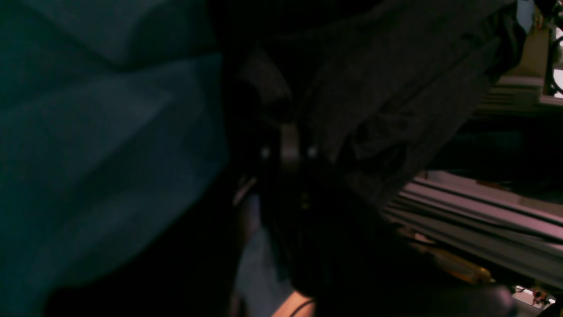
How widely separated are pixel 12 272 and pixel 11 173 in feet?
0.112

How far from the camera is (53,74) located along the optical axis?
72mm

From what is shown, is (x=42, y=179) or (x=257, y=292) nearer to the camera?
(x=42, y=179)

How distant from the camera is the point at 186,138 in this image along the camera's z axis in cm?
10.5

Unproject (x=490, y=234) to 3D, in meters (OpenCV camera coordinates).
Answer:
(0.274, 0.098, 0.316)

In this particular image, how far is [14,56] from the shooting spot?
0.066 m

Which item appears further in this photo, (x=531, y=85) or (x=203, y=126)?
(x=531, y=85)

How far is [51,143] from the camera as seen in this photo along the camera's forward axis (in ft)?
0.249

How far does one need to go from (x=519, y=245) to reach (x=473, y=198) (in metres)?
0.082

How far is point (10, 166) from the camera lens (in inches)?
2.79

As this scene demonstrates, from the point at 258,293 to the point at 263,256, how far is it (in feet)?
0.090

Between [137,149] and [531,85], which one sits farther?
[531,85]

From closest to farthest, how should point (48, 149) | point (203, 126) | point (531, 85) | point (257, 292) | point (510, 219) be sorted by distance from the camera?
point (48, 149), point (203, 126), point (257, 292), point (510, 219), point (531, 85)

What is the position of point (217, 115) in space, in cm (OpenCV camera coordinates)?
(-3.2, -2.1, 11.1)

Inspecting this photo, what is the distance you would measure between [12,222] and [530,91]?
113.5 centimetres

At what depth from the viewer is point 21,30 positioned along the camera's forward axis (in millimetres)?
66

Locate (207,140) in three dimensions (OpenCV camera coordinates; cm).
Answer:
(-3.7, -0.9, 11.1)

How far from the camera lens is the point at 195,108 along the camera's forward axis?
4.10 inches

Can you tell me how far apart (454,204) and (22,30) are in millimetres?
440

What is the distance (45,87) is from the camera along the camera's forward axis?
0.072m

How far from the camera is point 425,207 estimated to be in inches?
14.49

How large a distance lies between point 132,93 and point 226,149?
0.045 m

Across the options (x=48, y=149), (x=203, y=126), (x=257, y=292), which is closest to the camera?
(x=48, y=149)
